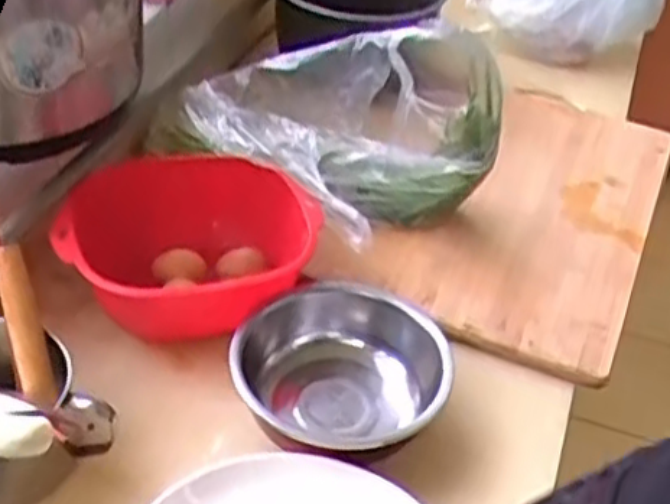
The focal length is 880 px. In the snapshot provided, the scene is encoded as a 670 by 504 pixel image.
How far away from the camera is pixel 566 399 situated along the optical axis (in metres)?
0.826

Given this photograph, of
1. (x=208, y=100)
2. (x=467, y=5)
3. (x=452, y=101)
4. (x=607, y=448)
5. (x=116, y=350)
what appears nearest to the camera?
(x=116, y=350)

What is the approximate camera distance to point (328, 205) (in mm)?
861

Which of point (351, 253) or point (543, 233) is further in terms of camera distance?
point (543, 233)

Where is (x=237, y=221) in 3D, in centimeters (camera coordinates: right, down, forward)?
(-10.0, -3.1, 91.2)

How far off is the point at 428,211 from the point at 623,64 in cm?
57.7

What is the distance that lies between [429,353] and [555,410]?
152mm

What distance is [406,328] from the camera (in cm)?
80.4

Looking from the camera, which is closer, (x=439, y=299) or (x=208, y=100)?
(x=439, y=299)

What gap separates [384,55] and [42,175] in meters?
0.348

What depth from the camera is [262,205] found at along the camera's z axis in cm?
88.7

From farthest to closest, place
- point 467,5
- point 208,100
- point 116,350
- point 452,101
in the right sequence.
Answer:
point 467,5 > point 208,100 > point 452,101 > point 116,350

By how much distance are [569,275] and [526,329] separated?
0.202 m

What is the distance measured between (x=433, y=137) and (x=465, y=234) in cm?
13.9

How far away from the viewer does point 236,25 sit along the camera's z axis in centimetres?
126.2

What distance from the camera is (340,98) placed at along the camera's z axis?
898 millimetres

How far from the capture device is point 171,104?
3.305 ft

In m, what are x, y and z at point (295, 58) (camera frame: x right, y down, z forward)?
(-0.043, -0.207, 0.953)

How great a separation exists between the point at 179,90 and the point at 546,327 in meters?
0.475

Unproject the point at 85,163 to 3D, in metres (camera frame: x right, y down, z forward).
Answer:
(-0.245, -0.087, 0.870)

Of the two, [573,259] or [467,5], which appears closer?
[573,259]

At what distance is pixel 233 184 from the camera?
903 millimetres

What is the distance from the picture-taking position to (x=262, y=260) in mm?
887
